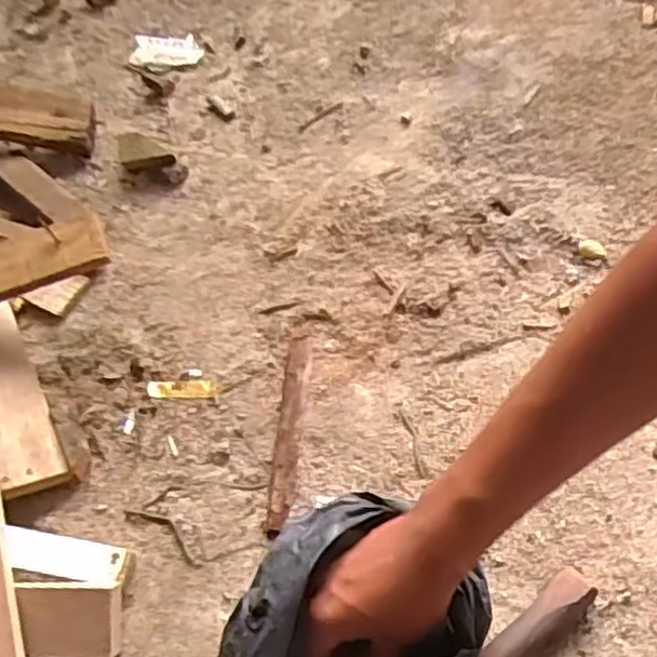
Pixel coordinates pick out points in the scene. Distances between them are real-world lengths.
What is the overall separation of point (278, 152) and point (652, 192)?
1.164 ft

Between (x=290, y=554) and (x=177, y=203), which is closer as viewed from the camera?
(x=290, y=554)

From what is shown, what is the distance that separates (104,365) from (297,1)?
464mm

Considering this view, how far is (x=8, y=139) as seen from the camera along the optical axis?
796mm

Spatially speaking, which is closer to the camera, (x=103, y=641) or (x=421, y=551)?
(x=421, y=551)

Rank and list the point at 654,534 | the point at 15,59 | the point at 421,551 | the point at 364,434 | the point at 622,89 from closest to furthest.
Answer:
the point at 421,551 < the point at 654,534 < the point at 364,434 < the point at 622,89 < the point at 15,59

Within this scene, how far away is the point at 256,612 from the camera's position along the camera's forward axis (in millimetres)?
417

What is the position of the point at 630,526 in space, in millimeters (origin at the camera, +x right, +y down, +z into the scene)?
(225, 146, 502)

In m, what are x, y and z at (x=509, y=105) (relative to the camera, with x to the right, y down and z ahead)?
(0.183, -0.213, 0.749)

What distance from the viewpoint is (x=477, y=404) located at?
0.589 meters

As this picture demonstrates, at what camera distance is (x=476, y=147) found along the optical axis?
73.3cm

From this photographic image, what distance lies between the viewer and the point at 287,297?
2.221 ft

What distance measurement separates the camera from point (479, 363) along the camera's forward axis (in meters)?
0.609

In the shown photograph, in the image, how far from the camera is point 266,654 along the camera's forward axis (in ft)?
1.340

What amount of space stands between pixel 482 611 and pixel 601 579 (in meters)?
0.108

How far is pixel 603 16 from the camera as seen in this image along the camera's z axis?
0.800 meters

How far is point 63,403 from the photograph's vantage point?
0.651 meters

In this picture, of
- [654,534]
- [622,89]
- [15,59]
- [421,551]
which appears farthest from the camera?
[15,59]

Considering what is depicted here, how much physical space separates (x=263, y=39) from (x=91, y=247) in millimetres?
340

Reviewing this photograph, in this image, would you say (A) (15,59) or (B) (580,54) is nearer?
(B) (580,54)

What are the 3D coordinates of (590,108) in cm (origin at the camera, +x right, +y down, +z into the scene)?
(26.1, -21.2, 73.6)

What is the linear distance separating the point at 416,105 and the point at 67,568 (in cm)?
52.7

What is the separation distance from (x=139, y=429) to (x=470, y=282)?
304 mm
